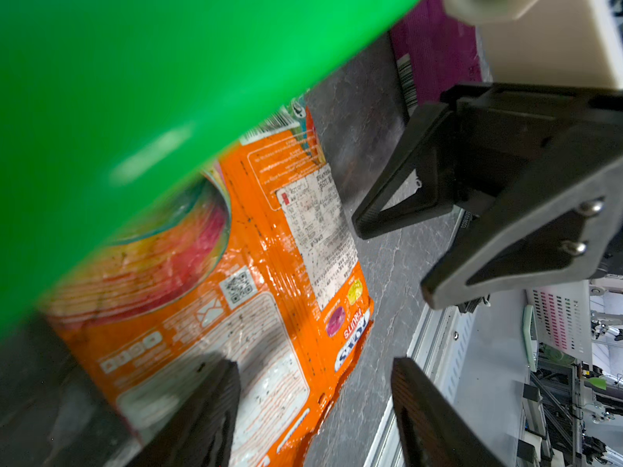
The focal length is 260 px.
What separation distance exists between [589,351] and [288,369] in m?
0.786

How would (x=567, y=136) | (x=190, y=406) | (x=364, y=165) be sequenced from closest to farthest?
(x=190, y=406) < (x=567, y=136) < (x=364, y=165)

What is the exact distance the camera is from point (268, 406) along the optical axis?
0.380 ft

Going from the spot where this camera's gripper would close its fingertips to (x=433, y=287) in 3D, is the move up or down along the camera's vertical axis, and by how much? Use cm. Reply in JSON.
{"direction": "up", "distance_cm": 2.7}

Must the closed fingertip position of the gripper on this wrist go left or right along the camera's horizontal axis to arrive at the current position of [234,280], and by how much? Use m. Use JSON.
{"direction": "left", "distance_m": 0.031}

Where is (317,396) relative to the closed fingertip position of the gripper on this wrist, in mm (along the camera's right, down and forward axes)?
(3, 30, 40)

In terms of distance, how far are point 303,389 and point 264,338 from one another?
0.119 ft

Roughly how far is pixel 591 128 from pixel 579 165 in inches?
0.70

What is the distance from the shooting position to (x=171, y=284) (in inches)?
3.56

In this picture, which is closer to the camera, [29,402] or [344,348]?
[29,402]

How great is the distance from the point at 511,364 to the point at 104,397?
0.635 metres

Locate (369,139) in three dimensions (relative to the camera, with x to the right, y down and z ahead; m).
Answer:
(0.045, -0.069, 0.202)

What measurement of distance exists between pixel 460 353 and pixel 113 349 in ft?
1.172

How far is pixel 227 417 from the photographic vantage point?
0.085 m

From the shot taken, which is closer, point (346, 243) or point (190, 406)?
point (190, 406)

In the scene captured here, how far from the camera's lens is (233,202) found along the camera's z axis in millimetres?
104

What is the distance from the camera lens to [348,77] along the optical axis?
18.4 cm

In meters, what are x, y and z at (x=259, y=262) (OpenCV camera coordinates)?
(-0.022, 0.011, 0.112)

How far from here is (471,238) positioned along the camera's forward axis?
0.354 ft

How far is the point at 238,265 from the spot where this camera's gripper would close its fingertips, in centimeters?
4.8

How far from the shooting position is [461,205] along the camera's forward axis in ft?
0.593

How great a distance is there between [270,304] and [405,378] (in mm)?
60

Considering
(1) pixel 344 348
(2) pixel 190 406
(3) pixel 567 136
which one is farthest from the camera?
(1) pixel 344 348

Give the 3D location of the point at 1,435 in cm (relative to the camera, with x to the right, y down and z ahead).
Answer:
(-8.7, 5.3, 7.4)

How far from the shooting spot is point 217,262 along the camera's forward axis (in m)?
0.100

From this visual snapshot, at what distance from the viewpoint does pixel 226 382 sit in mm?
83

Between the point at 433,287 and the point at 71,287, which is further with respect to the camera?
the point at 433,287
